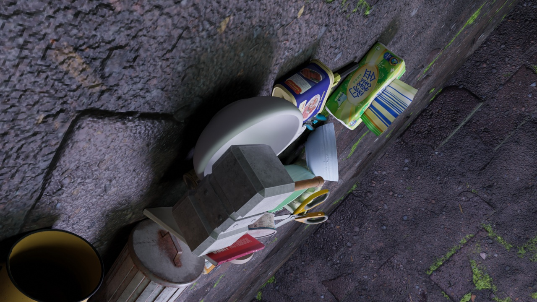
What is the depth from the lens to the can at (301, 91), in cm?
67.5
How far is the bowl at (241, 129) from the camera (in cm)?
57.0
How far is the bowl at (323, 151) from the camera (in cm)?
97.2
